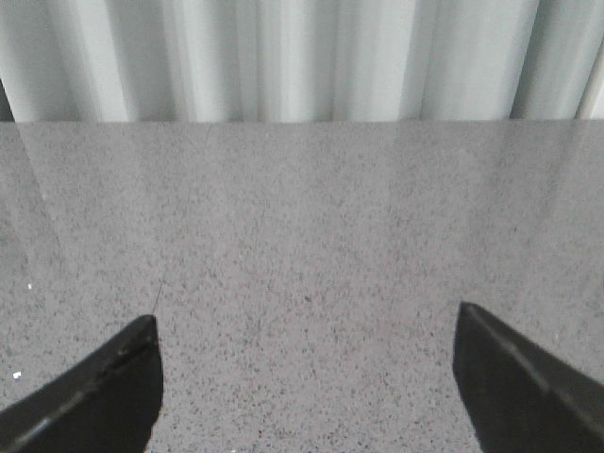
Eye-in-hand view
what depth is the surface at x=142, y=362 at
0.100 m

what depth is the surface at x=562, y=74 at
0.678 m

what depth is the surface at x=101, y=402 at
0.083 m

